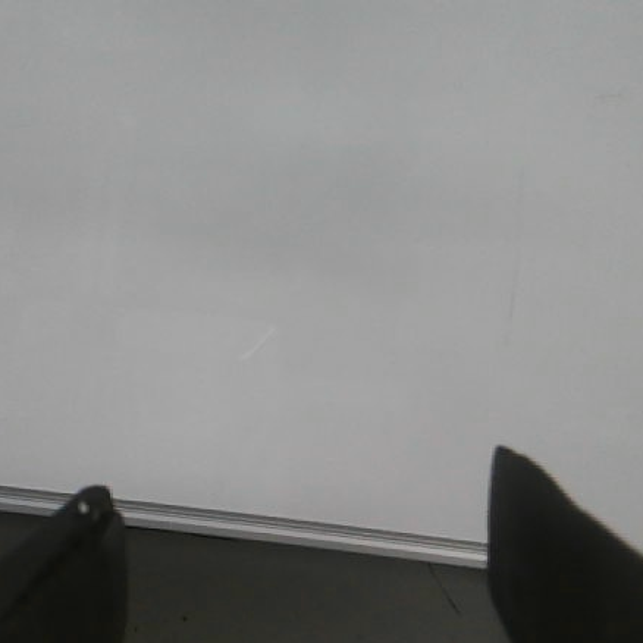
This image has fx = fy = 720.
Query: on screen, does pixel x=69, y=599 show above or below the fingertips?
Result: below
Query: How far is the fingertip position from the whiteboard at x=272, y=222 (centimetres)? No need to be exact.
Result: 22
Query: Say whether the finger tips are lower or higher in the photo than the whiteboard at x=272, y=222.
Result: lower
